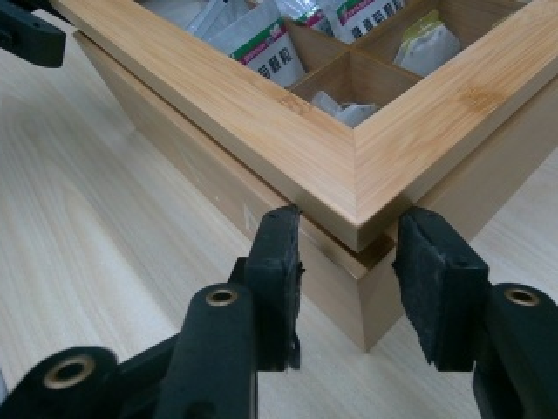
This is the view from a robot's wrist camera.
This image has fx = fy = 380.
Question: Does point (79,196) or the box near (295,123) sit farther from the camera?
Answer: point (79,196)

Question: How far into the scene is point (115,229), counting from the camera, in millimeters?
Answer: 235 millimeters

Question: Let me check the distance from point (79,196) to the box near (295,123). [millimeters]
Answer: 209 millimeters

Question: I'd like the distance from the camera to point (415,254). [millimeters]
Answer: 80 millimeters

